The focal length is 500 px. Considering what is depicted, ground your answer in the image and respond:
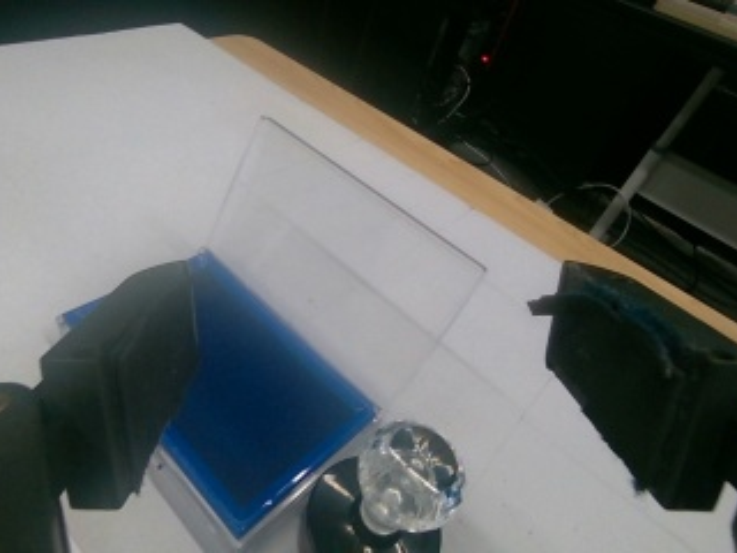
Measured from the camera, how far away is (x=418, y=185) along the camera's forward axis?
0.42 meters

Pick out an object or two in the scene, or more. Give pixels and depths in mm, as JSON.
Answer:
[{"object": "stamp", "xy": [397, 485], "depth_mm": 151}]

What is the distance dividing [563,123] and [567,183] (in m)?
0.20

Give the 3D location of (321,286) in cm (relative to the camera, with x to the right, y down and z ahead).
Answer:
(-2.5, 0.5, 26.4)

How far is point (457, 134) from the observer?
6.396 ft

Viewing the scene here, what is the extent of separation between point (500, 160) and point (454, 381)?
178.7 cm

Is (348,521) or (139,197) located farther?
(139,197)

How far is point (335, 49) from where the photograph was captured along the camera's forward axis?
4.646 ft

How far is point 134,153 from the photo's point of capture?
0.35 metres

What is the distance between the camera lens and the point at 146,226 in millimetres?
304

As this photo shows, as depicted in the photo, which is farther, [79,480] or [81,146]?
[81,146]

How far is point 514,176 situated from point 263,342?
176.8 centimetres

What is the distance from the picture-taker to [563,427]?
0.28m

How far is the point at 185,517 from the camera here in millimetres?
193

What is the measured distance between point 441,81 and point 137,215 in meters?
1.70

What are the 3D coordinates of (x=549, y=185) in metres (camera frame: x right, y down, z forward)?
(0.631, -0.320, 1.803)

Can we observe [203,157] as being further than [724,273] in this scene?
No

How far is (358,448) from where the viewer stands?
0.23 meters
